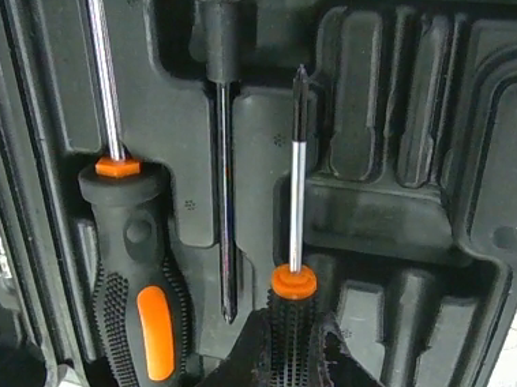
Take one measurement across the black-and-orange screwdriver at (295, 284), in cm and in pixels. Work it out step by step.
True size ≈ 1.1 cm
Edges: (272, 283), (317, 285)
Size in the image = √((317 - 272)² + (285 - 283)²) = 45 px
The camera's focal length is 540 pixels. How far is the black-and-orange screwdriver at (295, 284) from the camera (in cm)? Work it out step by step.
Distance from the camera = focal length × true size / size in the image = 540 × 1.1 / 45 = 13.2 cm
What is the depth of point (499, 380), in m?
0.199
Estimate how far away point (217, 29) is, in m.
0.133
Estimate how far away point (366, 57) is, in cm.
13.0
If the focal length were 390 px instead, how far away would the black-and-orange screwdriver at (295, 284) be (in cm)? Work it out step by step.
Distance from the camera = focal length × true size / size in the image = 390 × 1.1 / 45 = 9.5 cm
